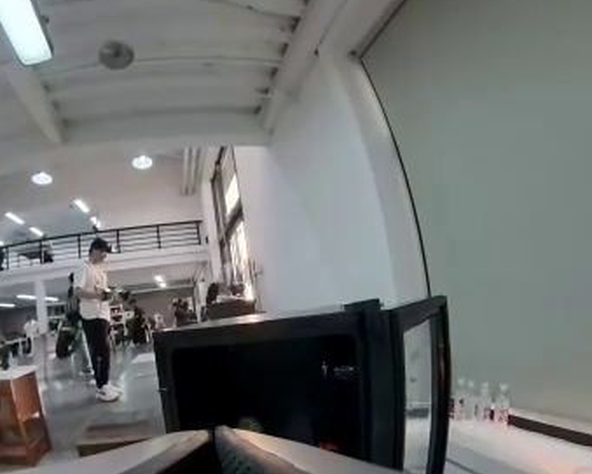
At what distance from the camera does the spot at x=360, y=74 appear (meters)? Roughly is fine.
Around 1.9 m.
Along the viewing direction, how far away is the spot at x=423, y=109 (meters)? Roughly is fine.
Around 1.5 m.
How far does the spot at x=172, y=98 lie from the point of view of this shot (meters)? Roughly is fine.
Around 2.3 m.
